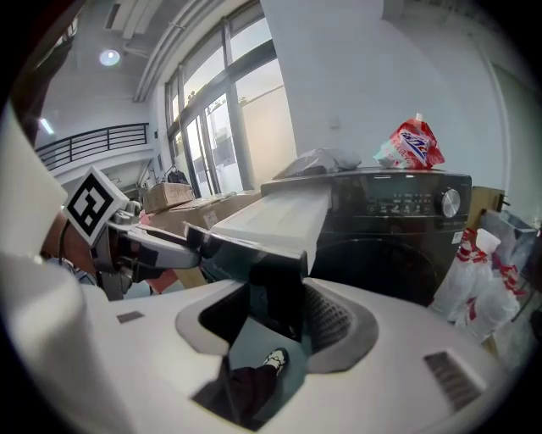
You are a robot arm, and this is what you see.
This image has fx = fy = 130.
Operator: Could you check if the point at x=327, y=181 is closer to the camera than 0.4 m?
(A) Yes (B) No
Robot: A
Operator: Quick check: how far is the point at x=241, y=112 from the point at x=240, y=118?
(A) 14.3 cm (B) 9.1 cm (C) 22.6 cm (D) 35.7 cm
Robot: B
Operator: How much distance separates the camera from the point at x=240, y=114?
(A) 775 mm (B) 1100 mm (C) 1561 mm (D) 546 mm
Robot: C
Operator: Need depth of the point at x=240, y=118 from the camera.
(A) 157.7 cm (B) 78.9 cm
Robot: A
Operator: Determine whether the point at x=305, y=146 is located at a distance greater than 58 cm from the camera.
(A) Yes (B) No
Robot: A
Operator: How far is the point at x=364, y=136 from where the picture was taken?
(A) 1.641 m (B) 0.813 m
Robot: B
